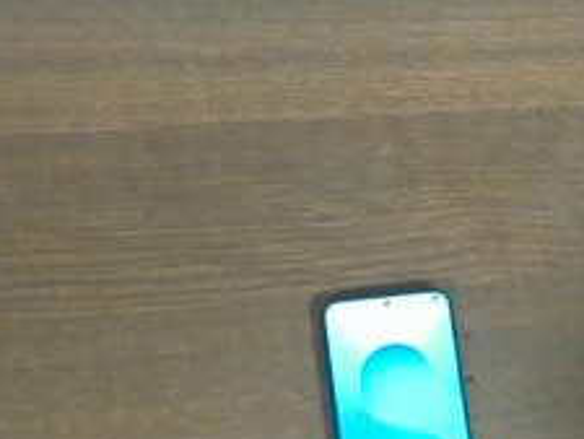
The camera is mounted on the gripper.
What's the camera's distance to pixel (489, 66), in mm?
533 mm
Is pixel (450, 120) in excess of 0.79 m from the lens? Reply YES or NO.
NO
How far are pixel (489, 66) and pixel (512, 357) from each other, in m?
0.184 m
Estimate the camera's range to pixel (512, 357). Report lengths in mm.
487 mm
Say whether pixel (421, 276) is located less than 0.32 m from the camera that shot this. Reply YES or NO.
NO
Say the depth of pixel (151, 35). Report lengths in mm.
509 mm
